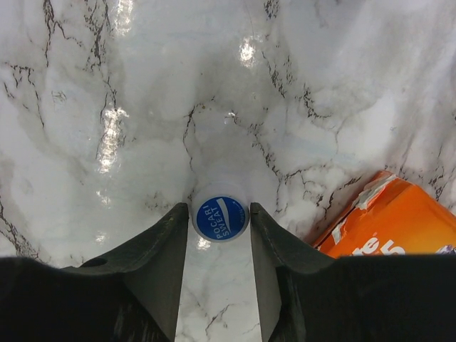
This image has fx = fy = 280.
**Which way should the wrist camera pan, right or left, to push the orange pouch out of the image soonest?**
left

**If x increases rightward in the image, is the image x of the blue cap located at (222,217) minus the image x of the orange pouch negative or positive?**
negative

